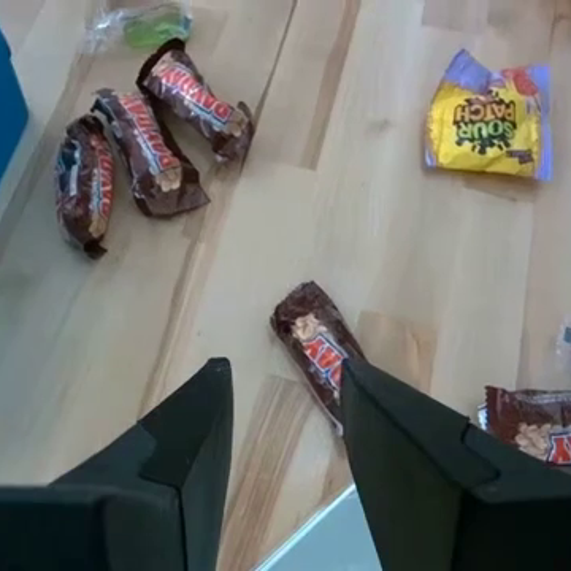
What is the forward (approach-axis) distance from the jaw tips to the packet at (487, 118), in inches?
8.8 inches
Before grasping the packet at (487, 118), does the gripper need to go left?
no
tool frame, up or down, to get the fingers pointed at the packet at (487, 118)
up
